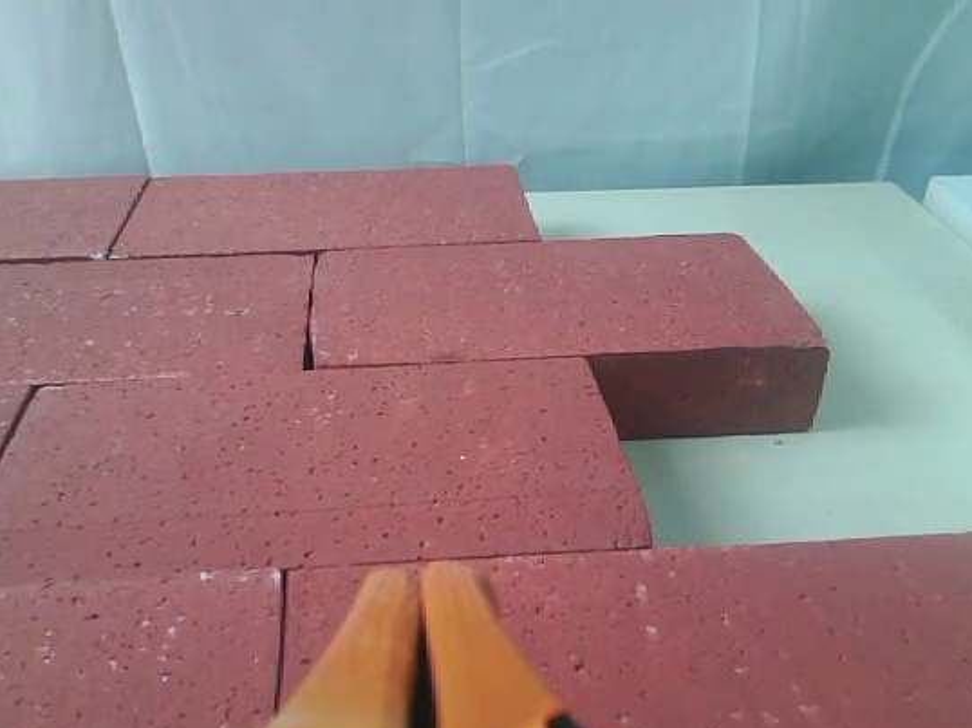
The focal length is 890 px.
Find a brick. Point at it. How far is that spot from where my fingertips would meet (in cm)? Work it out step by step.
Where the fingertips would meet: pixel (425, 632), depth: about 12.0 cm
Brick: pixel (698, 344), depth: about 39.9 cm
Forward = object depth - fingertip depth = 39.9 - 12.0 = 27.9 cm
Right of the fingertips: about 12.1 cm
Down from the fingertips: about -5.5 cm
Straight-line distance = sqrt(forward^2 + right^2 + down^2) = sqrt(27.9^2 + 12.1^2 + (-5.5)^2) = 30.9 cm
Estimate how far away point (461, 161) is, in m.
0.67
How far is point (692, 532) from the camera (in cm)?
37.4
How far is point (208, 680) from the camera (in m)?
0.26
